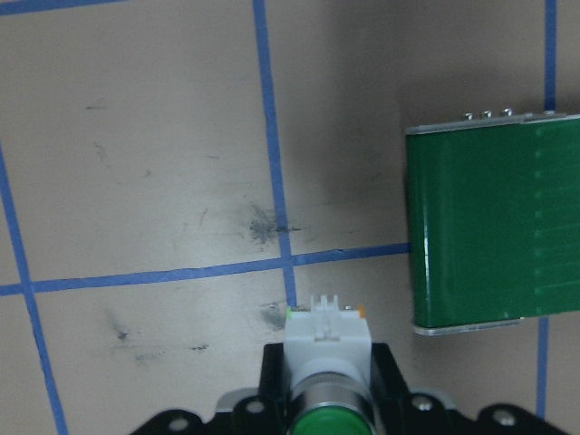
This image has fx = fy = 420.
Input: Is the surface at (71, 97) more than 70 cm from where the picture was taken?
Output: No.
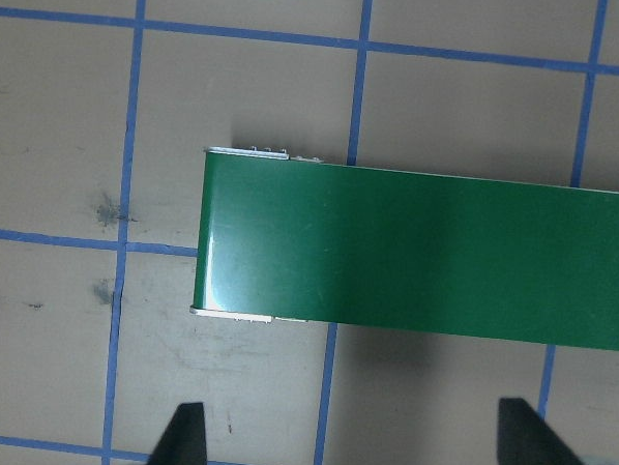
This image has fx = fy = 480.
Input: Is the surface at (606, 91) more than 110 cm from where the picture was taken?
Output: No.
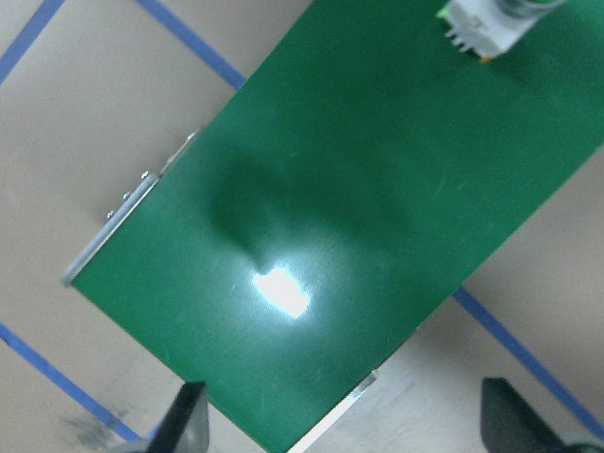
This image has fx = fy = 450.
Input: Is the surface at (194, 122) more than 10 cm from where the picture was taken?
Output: Yes.
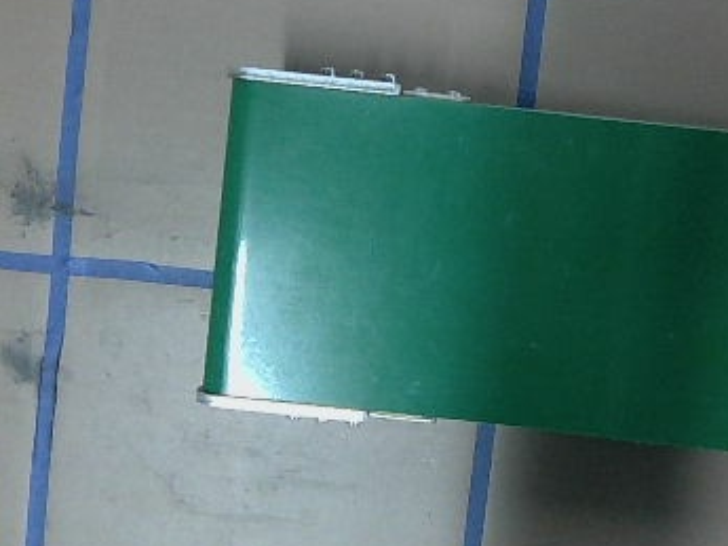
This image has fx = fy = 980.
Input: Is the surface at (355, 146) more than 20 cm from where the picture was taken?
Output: Yes.
